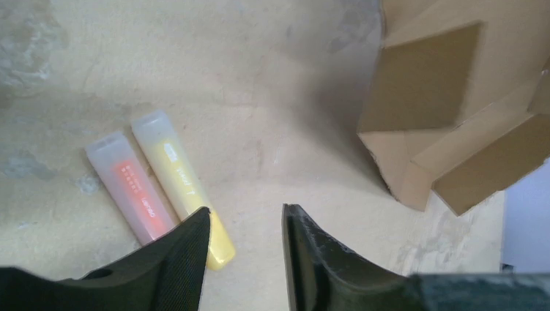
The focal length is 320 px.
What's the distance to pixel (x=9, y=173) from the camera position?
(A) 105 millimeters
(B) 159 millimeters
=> B
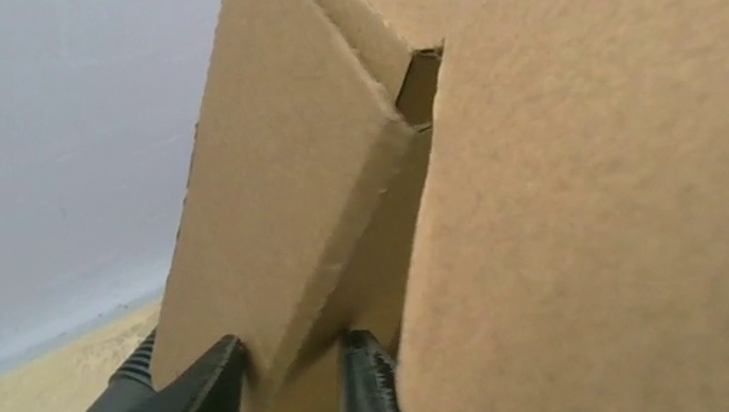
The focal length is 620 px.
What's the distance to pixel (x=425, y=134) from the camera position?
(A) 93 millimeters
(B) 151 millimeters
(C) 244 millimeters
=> A
